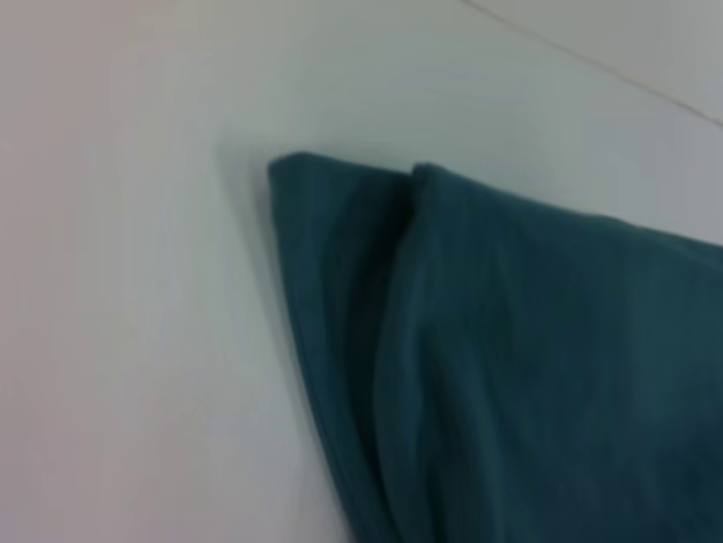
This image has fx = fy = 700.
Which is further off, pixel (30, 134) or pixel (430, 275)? pixel (430, 275)
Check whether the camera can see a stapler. no
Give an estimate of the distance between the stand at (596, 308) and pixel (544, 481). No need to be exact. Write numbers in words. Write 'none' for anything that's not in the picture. none
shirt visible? yes
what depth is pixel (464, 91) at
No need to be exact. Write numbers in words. thirty centimetres
